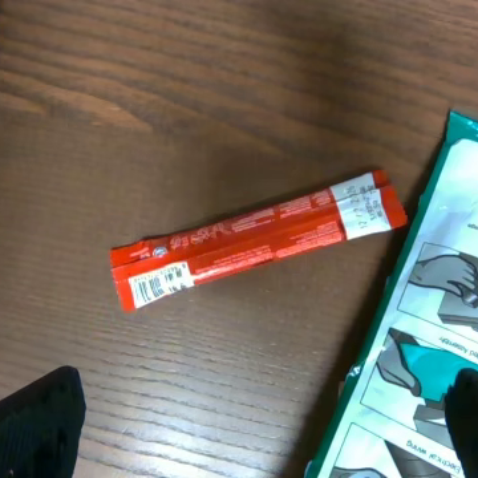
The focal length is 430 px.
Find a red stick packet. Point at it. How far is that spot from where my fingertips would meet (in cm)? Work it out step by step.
Where the fingertips would meet: pixel (257, 391), depth: about 9.5 cm
Red stick packet: pixel (162, 264), depth: about 22.5 cm
Forward = object depth - fingertip depth = 22.5 - 9.5 = 13.0 cm
Right of the fingertips: about -5.1 cm
Down from the fingertips: about -2.0 cm
Straight-line distance = sqrt(forward^2 + right^2 + down^2) = sqrt(13.0^2 + (-5.1)^2 + (-2.0)^2) = 14.1 cm
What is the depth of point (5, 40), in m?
0.243
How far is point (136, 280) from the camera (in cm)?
22.5
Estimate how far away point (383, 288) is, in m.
0.236
